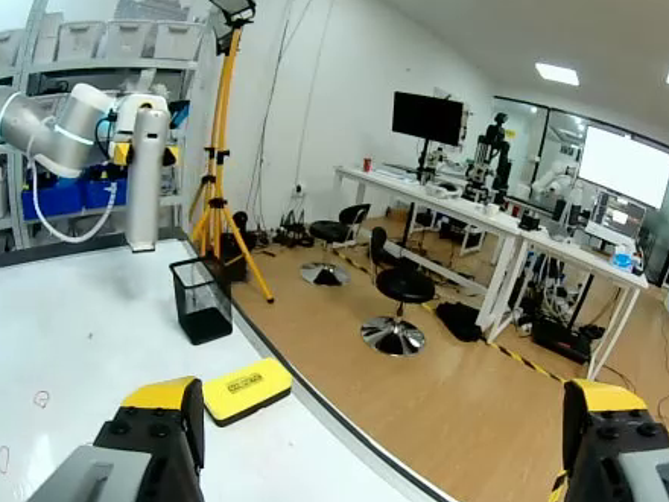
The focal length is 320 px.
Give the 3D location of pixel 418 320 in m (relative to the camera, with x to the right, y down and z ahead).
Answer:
(0.536, 0.450, 1.984)

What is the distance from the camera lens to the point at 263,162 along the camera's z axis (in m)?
2.73

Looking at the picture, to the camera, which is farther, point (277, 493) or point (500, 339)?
point (500, 339)

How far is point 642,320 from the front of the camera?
86.34 inches

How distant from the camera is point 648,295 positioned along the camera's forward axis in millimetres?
2839

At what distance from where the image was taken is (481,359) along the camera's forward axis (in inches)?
64.58

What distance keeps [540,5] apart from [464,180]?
81.57 inches

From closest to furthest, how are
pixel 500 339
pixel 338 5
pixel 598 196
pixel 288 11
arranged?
1. pixel 598 196
2. pixel 500 339
3. pixel 288 11
4. pixel 338 5

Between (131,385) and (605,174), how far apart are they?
2239 millimetres

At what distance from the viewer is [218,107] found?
5.839ft

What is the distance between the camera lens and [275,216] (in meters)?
3.03

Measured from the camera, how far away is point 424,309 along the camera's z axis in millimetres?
2114

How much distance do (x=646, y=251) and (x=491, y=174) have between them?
11.908 feet

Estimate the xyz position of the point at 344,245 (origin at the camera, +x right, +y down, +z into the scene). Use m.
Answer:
(0.093, -0.051, 3.058)

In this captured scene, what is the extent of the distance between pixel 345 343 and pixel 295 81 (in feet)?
7.39

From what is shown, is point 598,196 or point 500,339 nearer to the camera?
point 598,196

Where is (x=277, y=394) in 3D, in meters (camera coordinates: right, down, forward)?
(-0.071, 0.166, 0.344)

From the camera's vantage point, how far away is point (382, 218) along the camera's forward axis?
412.1 centimetres

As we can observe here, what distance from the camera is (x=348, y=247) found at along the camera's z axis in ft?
9.97

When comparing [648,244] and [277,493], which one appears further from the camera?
[648,244]

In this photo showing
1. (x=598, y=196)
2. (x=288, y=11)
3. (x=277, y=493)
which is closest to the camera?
(x=277, y=493)

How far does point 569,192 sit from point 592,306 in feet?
4.28

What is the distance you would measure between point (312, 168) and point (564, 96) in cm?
454.4
